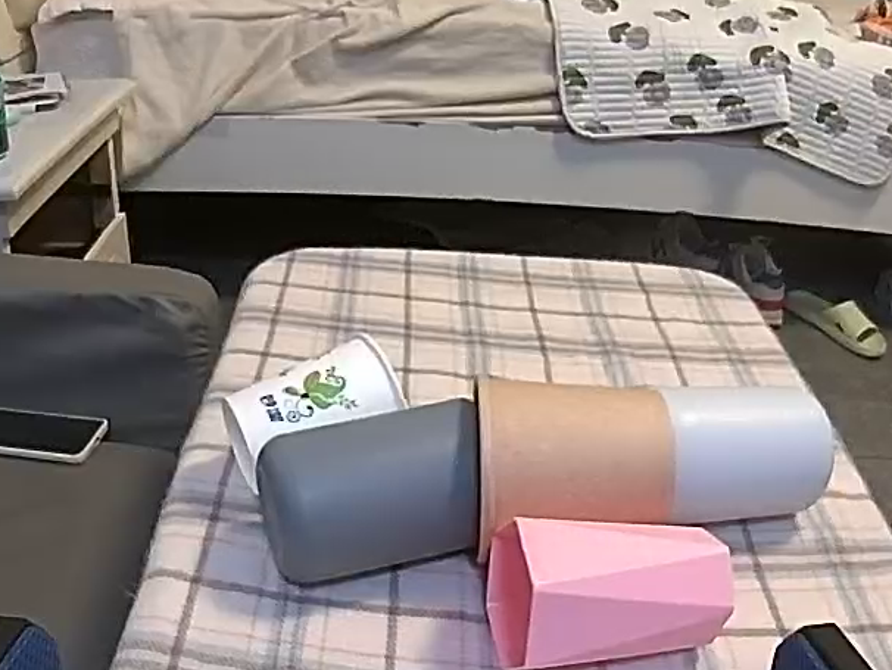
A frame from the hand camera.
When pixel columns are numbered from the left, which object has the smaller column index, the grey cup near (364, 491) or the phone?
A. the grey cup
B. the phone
B.
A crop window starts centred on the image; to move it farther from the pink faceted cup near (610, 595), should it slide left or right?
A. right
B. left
B.
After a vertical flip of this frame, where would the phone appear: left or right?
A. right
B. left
B.
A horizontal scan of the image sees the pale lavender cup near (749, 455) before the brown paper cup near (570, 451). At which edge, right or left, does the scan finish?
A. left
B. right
A.
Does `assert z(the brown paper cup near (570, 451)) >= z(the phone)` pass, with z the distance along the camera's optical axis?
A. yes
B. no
B.
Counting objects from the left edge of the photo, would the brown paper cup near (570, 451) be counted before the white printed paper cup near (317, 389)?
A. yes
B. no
B.
